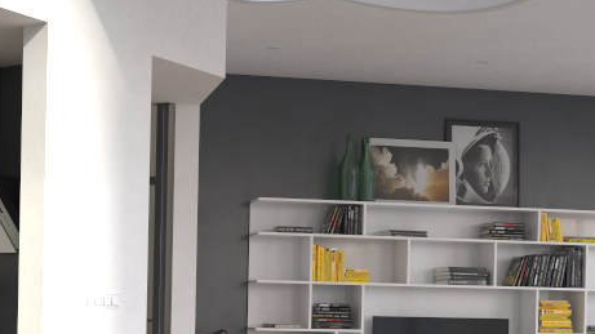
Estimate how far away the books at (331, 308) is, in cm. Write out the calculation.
Opposite edges: (312, 308), (350, 308)
Real size ≈ 28.8 cm
Size in pixels = 350 − 312 = 38 px
Focal length ≈ 1140 px
Depth = focal length × real size ÷ size in pixels = 1140 × 28.8 ÷ 38 = 864.0 cm
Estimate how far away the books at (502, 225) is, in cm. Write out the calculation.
Opposite edges: (481, 225), (524, 226)
Real size ≈ 33.2 cm
Size in pixels = √((524 − 481)² + (226 − 225)²) = 43 px
Depth = focal length × real size ÷ size in pixels = 1140 × 33.2 ÷ 43 = 880.2 cm
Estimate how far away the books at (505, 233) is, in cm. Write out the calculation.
Opposite edges: (480, 233), (524, 233)
Real size ≈ 34.5 cm
Size in pixels = 524 − 480 = 44 px
Depth = focal length × real size ÷ size in pixels = 1140 × 34.5 ÷ 44 = 893.9 cm
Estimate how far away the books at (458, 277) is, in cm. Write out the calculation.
Opposite edges: (433, 275), (490, 276)
Real size ≈ 43.4 cm
Size in pixels = √((490 − 433)² + (276 − 275)²) = 57 px
Depth = focal length × real size ÷ size in pixels = 1140 × 43.4 ÷ 57 = 868.0 cm
